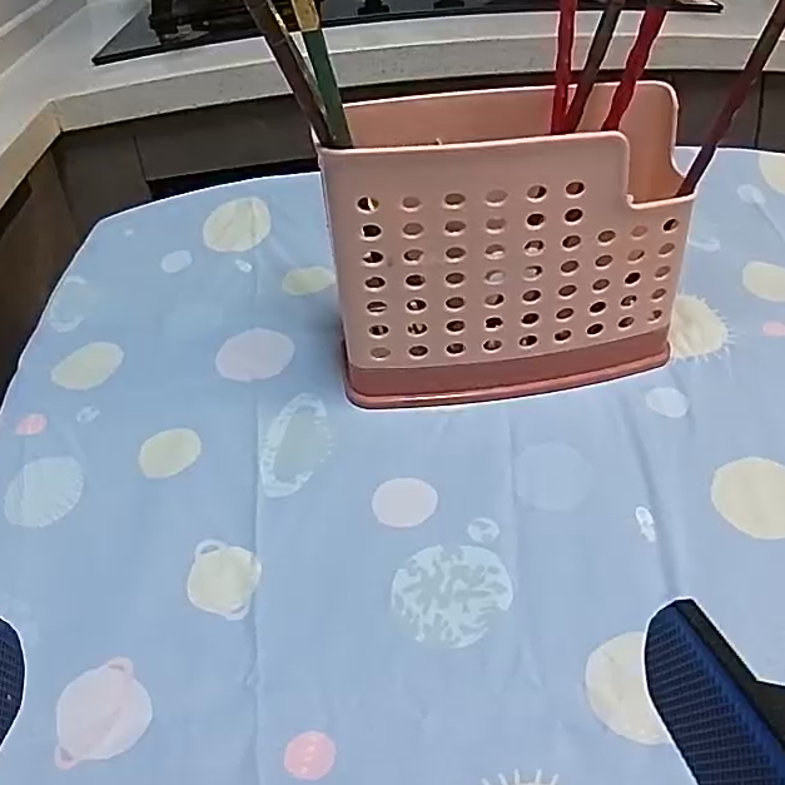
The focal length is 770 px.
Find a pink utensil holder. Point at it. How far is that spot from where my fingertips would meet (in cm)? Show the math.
Where the fingertips would meet: pixel (326, 586), depth ≈ 13.1 cm
Pink utensil holder: pixel (502, 259), depth ≈ 35.1 cm
Ahead = object depth − fingertip depth = 35.1 − 13.1 = 22.0 cm
Right of the fingertips ≈ 8.2 cm
Down from the fingertips ≈ -9.4 cm
Total distance = √(ahead² + right² + down²) = √(22.0² + 8.2² + (-9.4)²) = 25.3 cm
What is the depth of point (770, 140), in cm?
77.6
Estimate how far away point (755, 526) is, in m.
0.315
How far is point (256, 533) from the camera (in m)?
0.352
